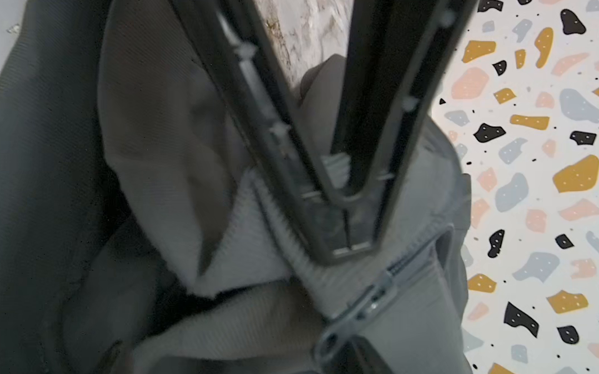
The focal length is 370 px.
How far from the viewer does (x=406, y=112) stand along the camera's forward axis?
7.5 cm

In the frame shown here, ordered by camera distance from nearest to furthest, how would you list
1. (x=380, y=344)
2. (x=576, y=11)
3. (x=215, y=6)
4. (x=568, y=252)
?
(x=215, y=6) < (x=380, y=344) < (x=568, y=252) < (x=576, y=11)

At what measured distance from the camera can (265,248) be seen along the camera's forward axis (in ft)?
0.27

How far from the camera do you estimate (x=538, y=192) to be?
63.1 cm

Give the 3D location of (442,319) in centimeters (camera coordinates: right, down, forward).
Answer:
(3.7, 3.2, 11.1)

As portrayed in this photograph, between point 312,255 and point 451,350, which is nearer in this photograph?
point 312,255

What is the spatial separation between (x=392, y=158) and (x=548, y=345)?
0.63m

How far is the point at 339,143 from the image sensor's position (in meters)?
0.09

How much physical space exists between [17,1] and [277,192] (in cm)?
14.7

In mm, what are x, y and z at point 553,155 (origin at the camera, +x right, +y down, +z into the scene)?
(375, -51, 630)

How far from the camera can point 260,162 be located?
0.227 feet

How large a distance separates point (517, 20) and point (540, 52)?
0.237ft

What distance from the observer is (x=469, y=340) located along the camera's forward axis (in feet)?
2.09

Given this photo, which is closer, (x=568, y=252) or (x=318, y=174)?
(x=318, y=174)

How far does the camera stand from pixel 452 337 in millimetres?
115

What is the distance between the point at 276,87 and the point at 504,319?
0.66 m

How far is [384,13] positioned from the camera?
0.08 m

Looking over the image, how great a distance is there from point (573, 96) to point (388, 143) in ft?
2.27

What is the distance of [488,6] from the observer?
721 millimetres

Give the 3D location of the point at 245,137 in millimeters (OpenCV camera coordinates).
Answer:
(-10, -9, 67)

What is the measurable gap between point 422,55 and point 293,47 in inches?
10.41

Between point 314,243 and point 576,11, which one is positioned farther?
point 576,11

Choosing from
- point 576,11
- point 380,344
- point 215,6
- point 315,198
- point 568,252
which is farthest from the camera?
point 576,11
